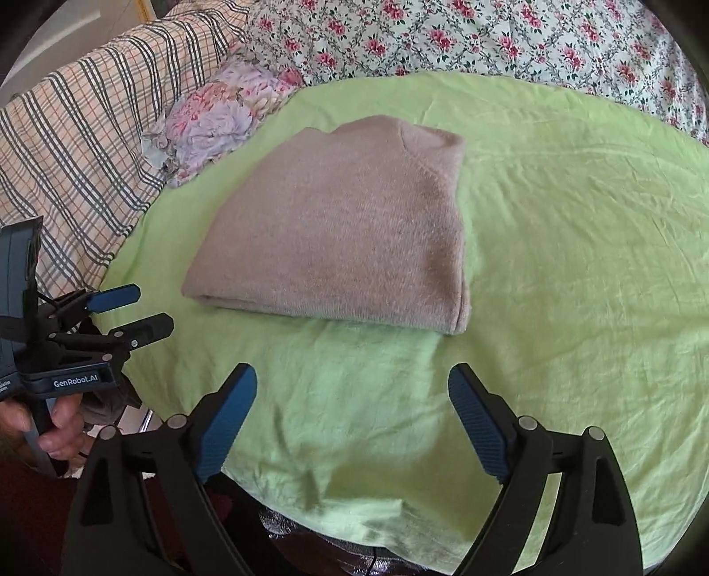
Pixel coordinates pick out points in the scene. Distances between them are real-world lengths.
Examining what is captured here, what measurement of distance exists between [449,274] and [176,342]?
24.4cm

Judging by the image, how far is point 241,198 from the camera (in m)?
0.23

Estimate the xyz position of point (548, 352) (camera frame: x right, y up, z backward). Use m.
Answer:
(0.120, -0.036, -0.131)

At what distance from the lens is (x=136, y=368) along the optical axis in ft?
0.75

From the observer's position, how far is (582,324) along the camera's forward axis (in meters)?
0.13

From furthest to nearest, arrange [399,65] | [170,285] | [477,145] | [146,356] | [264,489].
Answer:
[399,65] > [477,145] > [170,285] > [146,356] > [264,489]

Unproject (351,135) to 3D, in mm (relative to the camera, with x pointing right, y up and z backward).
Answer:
(1, 184, -282)

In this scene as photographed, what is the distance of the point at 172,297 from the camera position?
0.26 m

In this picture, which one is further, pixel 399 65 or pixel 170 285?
pixel 399 65

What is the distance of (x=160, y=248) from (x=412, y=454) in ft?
1.36

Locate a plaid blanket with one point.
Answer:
[79, 132]

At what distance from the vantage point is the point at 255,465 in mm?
152

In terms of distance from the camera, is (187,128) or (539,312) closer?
(539,312)

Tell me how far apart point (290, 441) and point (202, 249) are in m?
0.18

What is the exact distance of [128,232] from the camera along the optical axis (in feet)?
1.32

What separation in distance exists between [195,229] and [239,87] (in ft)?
1.54

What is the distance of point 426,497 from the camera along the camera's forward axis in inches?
4.39

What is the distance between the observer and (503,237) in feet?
0.68
